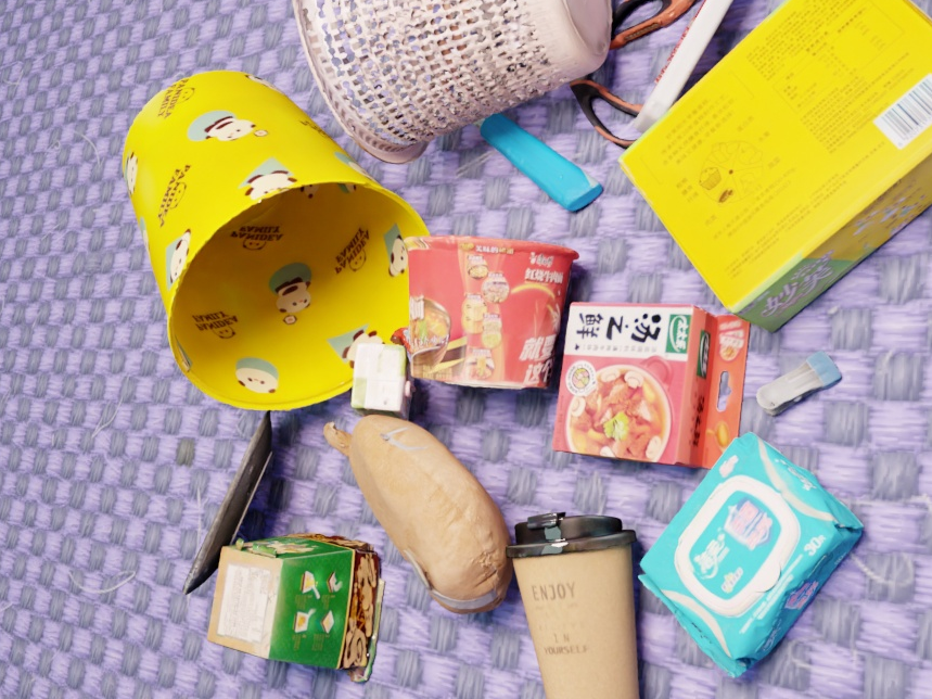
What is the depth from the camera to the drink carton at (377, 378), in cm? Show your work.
Opposite edges: (373, 339), (373, 414)
Physical size parallel to the image plane ~ 6.2 cm
Size in the image = 414 - 339 = 75 px
Focal length ~ 1000 px
Distance from the camera = focal length * physical size / size in the image = 1000 * 6.2 / 75 = 82.7 cm
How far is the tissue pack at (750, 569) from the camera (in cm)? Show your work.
Opposite edges: (814, 475), (688, 635)
Physical size parallel to the image plane ~ 13.2 cm
Size in the image = sqrt((814 - 688)**2 + (635 - 475)**2) = 204 px
Distance from the camera = focal length * physical size / size in the image = 1000 * 13.2 / 204 = 64.7 cm
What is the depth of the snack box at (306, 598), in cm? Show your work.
Opposite edges: (211, 607), (381, 607)
Physical size parallel to the image plane ~ 14.4 cm
Size in the image = 381 - 211 = 170 px
Distance from the camera = focal length * physical size / size in the image = 1000 * 14.4 / 170 = 84.7 cm
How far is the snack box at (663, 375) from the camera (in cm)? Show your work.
Opposite edges: (558, 385), (743, 385)
Physical size parallel to the image plane ~ 13.3 cm
Size in the image = 743 - 558 = 185 px
Distance from the camera = focal length * physical size / size in the image = 1000 * 13.3 / 185 = 71.9 cm
